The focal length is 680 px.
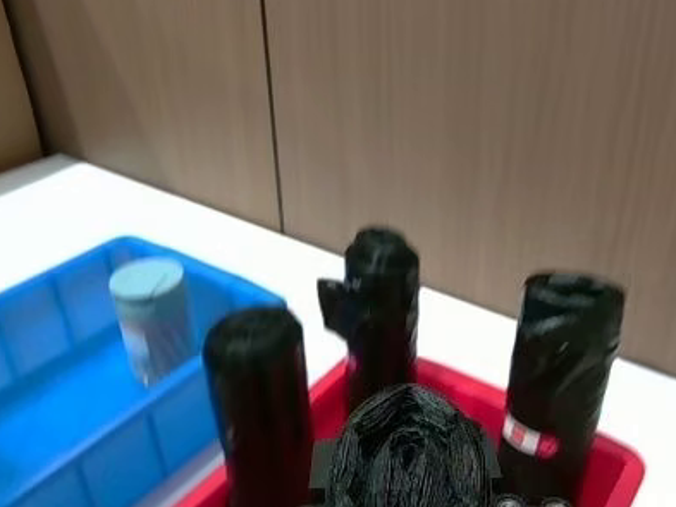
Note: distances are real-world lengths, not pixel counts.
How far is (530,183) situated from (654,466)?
0.691 feet

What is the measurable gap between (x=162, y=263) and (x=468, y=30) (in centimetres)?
27.0

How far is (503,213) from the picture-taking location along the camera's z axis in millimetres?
518

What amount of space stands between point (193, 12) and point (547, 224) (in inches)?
14.74

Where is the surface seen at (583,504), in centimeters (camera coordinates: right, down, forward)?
(12.9, 13.2, 34.7)

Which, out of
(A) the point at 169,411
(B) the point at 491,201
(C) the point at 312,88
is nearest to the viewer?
(A) the point at 169,411

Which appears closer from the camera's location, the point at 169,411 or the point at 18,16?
the point at 169,411

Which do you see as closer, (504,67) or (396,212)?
(504,67)

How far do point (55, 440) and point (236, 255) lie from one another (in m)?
0.250

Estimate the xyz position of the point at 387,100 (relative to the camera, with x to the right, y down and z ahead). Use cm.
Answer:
(4.0, -12.2, 53.9)

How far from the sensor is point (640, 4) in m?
0.392

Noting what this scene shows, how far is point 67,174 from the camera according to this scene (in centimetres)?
82.0

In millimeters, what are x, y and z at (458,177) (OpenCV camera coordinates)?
(95, -60, 529)

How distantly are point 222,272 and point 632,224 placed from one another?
0.954ft

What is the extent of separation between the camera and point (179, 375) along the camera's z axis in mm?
402

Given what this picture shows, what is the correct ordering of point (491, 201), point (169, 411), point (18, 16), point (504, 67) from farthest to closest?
point (18, 16) > point (491, 201) > point (504, 67) > point (169, 411)

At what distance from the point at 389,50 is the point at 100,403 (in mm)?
332

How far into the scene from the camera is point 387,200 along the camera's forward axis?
58.4 cm

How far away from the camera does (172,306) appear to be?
46.3cm

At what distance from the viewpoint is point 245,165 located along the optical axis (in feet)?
2.226

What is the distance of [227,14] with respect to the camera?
0.604 metres

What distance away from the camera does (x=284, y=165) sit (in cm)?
64.4

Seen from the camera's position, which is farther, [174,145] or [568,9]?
[174,145]
